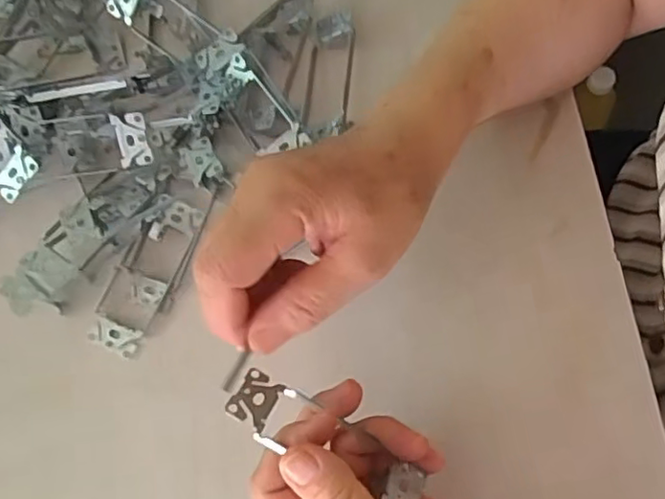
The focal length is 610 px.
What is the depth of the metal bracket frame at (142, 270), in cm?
38.8
